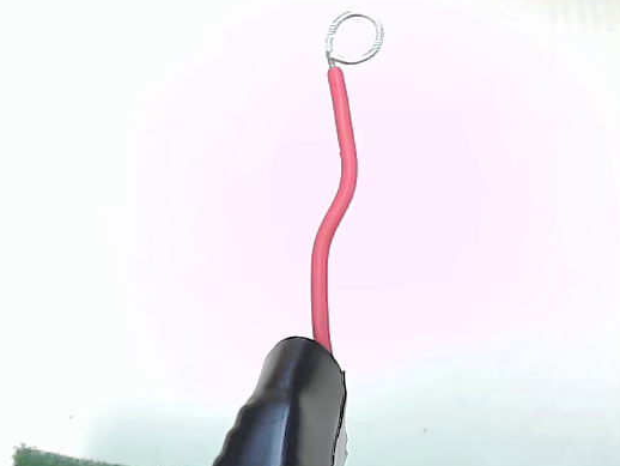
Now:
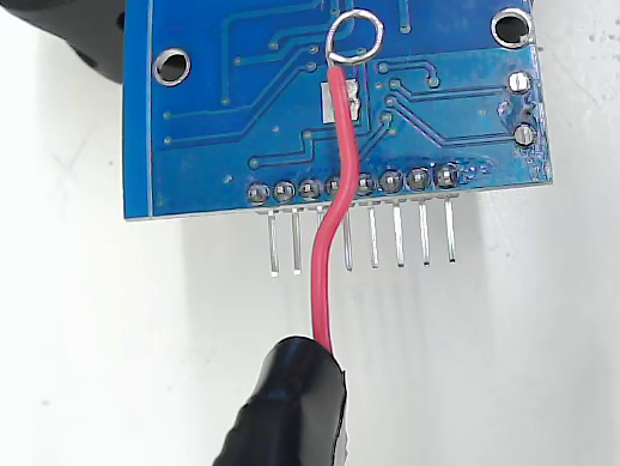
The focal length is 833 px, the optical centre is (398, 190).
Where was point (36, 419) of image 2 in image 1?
[291, 102]
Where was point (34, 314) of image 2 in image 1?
[311, 18]
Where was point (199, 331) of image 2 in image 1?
[478, 38]
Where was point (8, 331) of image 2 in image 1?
[278, 30]
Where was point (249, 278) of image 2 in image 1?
[524, 7]
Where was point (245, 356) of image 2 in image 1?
[518, 58]
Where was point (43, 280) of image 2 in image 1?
out of view
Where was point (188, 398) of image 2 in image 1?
[462, 86]
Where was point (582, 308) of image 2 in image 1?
out of view
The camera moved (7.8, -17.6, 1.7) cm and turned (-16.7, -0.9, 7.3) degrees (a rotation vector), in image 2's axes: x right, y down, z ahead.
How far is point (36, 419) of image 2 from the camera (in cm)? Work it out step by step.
Same point in image 1: (291, 102)
Lens distortion: too large to triangulate
Depth by eye ≈ 23.4 cm
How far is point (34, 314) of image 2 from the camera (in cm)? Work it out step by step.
Same point in image 1: (311, 18)
Lens distortion: too large to triangulate
Depth by eye ≈ 23.9 cm
